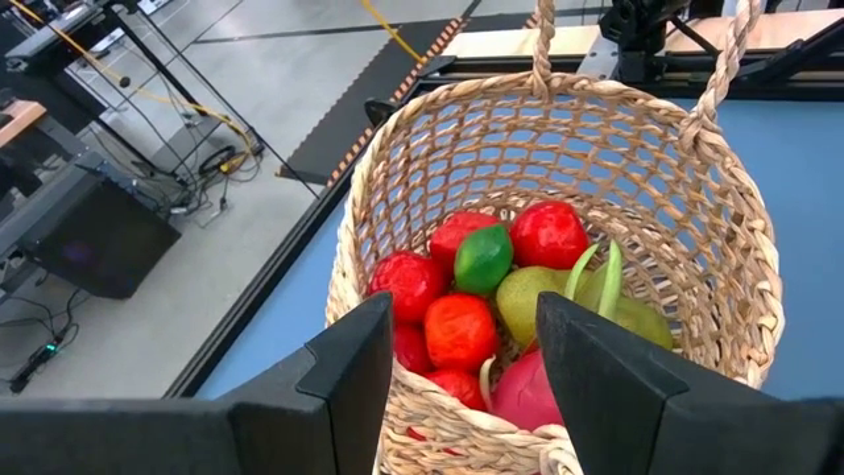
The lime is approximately 0.050 m in width.
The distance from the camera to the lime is 0.385 m.
